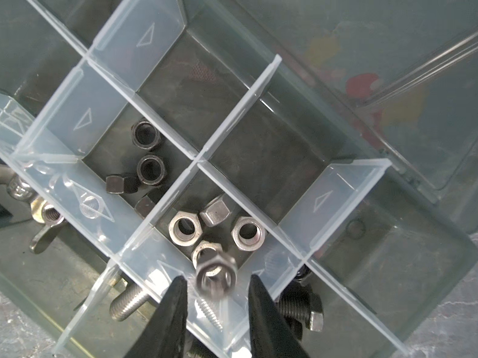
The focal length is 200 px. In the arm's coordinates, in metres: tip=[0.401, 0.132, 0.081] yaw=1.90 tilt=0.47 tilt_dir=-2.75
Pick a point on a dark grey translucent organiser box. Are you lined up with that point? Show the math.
Dark grey translucent organiser box: at (404, 258)
Where the gripper would land: (218, 247)
Gap right in the image ≈ 0.147 m
Gap up in the image ≈ -0.013 m
Image right, in the arm's axes = (cos(yaw), sin(yaw)) = (cos(1.90), sin(1.90)) = (-0.323, 0.946)
Image up, in the arm's axes = (-sin(yaw), cos(yaw)) = (-0.946, -0.323)
Move = gap right × image right + gap up × image up = 0.147 × (-0.323, 0.946) + (-0.013) × (-0.946, -0.323) = (-0.035, 0.143) m
New position = tip + move = (0.401, 0.132) + (-0.035, 0.143) = (0.366, 0.275) m
Distance to move = √((-0.035)² + 0.143²) = 0.147 m
Lined up (within 0.02 m)? 0.147 ≥ 0.02, so no
